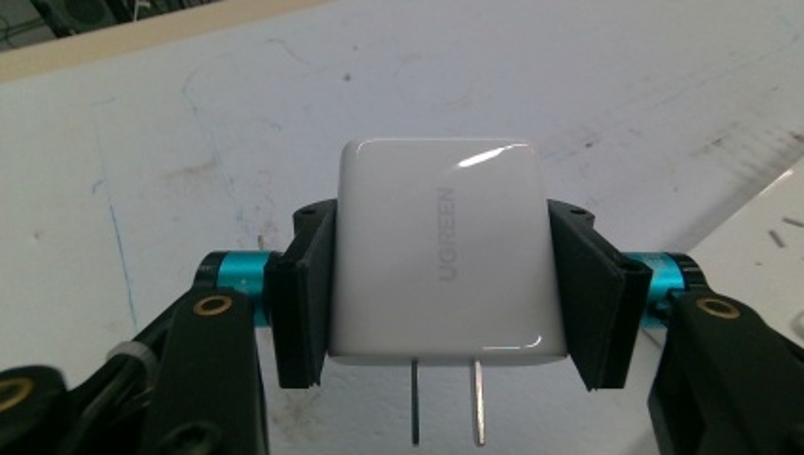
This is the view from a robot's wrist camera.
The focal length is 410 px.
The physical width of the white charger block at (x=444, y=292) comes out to 5.0 cm.
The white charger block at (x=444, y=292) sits 9.0 cm from the camera.
